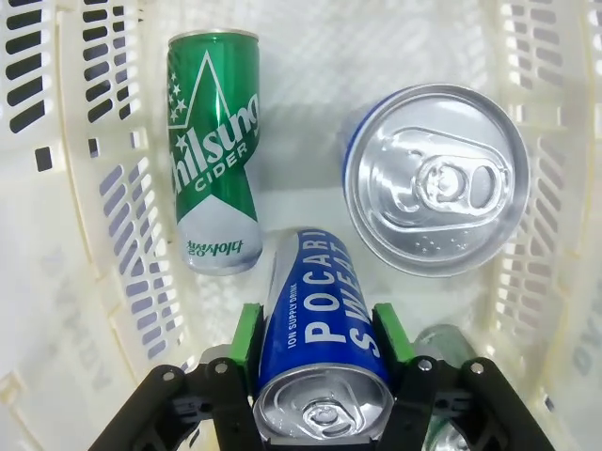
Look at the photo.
What's the camera's distance to point (x=497, y=75)? Use cm. Number only. 18
camera to the blue can at pixel (x=322, y=361) distance pls
Use cm. Number only. 10
Find the distance between point (x=379, y=301) and the blue can at pixel (x=322, y=361). Use cm. Number only. 15
